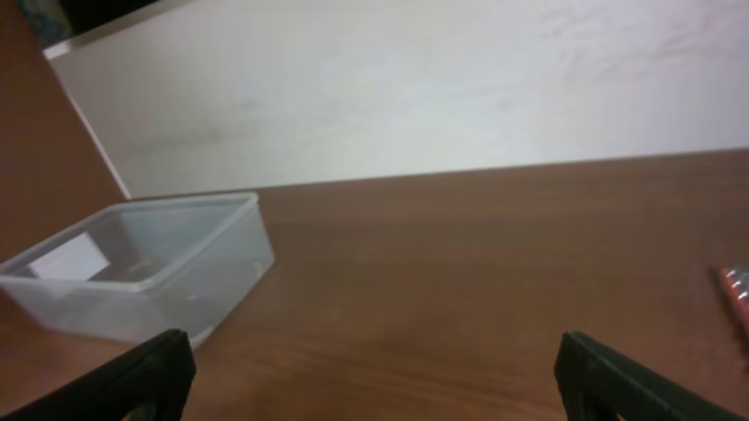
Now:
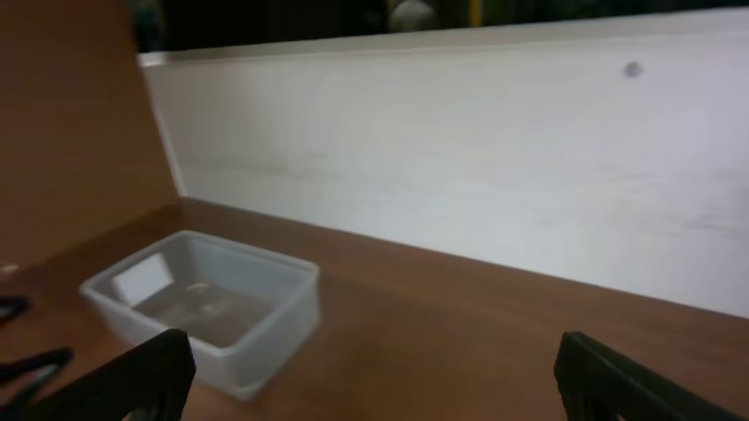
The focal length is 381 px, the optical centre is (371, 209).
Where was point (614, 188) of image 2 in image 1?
[560, 42]
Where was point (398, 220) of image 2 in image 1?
[349, 153]
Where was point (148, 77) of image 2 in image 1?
[56, 69]
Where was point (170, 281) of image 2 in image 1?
[104, 263]
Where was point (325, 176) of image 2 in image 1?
[263, 126]
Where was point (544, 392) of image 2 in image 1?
[527, 260]
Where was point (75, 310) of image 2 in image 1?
out of view
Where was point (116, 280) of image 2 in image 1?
[35, 264]
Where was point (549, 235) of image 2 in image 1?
[505, 120]
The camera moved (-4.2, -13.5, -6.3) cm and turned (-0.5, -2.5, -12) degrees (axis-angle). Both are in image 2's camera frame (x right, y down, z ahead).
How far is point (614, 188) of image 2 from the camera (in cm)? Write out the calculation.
Same point in image 1: (560, 42)
Lens distortion: small
With the camera's turn undone = (560, 42) rotated by (0.5, 2.5, 12) degrees = (614, 80)
Disparity in y = 80 - 188 = -108 px
Pixels from centre = 80 - 209 = -129 px
Depth = (focal length * move down - pixels from centre * move ahead) / disparity = (381 * (-13.5) - (-129) * (-6.3)) / (-108) = (-5143.5 - 812.7) / (-108) = -5956.2 / (-108) = 55.1 cm
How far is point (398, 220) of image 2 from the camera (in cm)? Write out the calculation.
Same point in image 1: (349, 153)
Lens distortion: small
With the camera's turn undone = (349, 153) rotated by (0.5, 2.5, 12) degrees = (378, 148)
Disparity in y = 148 - 220 = -72 px
Pixels from centre = 148 - 209 = -61 px
Depth = (focal length * move down - pixels from centre * move ahead) / disparity = (381 * (-13.5) - (-61) * (-6.3)) / (-72) = (-5143.5 - 384.3) / (-72) = -5527.8 / (-72) = 76.8 cm
